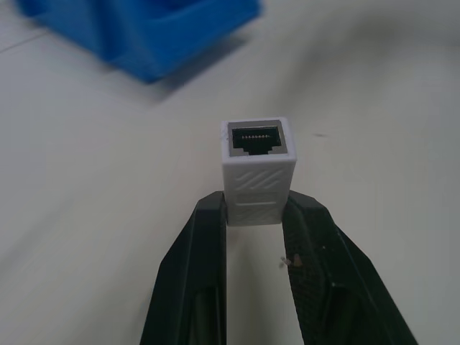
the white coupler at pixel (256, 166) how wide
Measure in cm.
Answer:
2.0 cm
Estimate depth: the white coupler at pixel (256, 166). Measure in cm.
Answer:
8.1 cm
